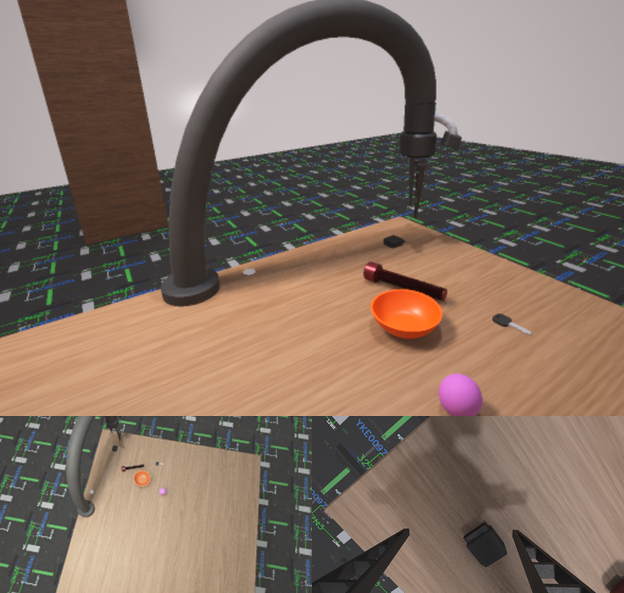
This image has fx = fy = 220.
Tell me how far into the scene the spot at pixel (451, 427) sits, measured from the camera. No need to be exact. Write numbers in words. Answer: One hundred seventy-eight millimetres
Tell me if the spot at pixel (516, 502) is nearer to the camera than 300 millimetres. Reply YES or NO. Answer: YES
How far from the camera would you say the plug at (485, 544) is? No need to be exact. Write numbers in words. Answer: One hundred ninety-one millimetres
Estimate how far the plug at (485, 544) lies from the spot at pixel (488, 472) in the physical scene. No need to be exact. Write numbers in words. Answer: Sixty-three millimetres
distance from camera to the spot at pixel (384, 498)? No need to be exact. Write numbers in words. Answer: One hundred ninety-seven millimetres
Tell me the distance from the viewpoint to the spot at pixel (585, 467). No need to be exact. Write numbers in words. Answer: One hundred eighty-two millimetres
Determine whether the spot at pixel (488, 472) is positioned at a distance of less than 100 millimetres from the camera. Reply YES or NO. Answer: NO
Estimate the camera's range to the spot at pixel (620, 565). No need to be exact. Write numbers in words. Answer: Two hundred five millimetres
